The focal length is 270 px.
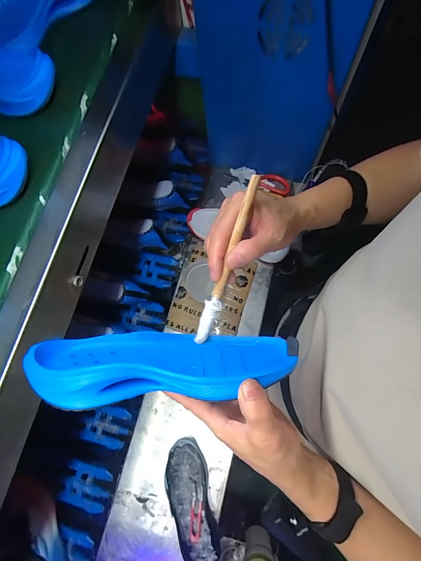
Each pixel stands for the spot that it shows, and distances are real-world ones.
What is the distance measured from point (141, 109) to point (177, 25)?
213 mm

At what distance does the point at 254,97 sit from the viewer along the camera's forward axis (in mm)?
710

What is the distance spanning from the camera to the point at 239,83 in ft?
2.19

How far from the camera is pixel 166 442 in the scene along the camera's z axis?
0.60 m

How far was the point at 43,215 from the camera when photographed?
1.202 ft

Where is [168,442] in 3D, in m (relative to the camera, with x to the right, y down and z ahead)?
(-0.097, 0.382, 0.600)

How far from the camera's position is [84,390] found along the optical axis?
0.745 feet

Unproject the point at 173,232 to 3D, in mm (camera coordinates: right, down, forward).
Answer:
(-112, -138, 851)

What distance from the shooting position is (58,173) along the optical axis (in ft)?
1.27

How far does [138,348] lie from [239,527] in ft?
2.21

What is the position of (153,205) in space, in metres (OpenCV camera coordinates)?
(-0.169, -0.215, 0.842)

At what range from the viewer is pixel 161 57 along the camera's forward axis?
612 mm

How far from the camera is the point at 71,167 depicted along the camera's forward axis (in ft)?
1.30

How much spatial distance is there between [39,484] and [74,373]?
0.64 m

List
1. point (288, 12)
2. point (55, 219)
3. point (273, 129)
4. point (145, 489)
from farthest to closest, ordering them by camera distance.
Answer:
point (273, 129)
point (145, 489)
point (288, 12)
point (55, 219)

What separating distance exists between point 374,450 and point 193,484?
48.1 centimetres

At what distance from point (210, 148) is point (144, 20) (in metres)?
0.32

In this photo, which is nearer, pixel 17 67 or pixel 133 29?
pixel 17 67

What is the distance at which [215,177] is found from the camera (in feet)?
2.87

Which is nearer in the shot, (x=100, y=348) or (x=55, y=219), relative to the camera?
(x=100, y=348)

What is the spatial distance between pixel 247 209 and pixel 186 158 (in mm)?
712

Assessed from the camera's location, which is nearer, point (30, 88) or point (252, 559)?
point (30, 88)

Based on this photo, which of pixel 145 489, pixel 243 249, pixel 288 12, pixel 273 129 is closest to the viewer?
pixel 243 249
